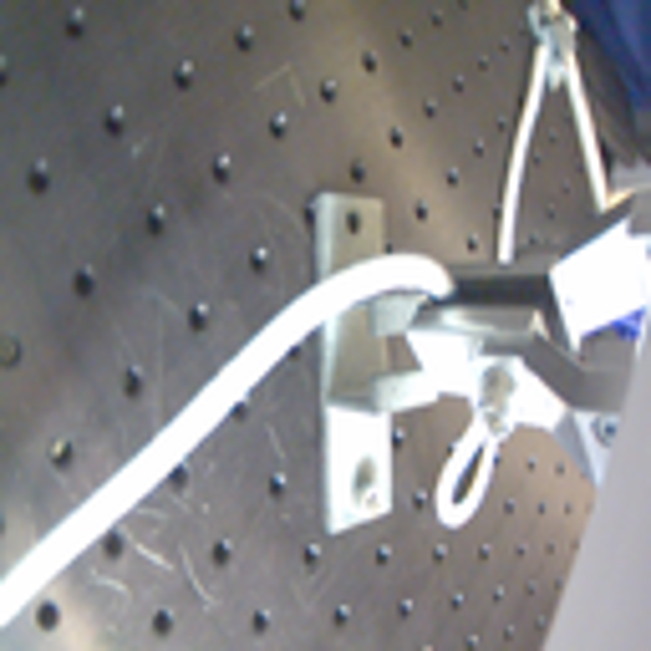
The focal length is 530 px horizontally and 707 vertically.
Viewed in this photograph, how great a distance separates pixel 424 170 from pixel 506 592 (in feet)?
0.54

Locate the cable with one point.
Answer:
(241, 368)

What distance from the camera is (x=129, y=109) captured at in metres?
0.14

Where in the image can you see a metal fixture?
[358,368]

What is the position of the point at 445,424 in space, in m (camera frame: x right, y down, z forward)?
(0.053, 0.032, 0.221)

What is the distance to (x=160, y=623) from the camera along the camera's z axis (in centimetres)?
14.6

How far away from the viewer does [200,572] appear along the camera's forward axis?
0.502 ft

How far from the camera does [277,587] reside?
0.556 ft

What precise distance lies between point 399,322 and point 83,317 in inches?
3.69

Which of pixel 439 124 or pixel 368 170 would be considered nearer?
pixel 368 170

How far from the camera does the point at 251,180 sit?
6.52 inches

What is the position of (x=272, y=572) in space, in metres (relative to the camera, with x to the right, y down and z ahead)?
(-0.016, 0.061, 0.168)

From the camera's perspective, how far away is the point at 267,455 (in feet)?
0.55

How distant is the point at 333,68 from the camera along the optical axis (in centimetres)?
18.6

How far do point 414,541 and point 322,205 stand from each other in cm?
10.8

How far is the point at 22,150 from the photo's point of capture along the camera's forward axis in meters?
0.12

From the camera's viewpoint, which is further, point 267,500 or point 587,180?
point 587,180

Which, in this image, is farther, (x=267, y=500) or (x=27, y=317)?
(x=267, y=500)
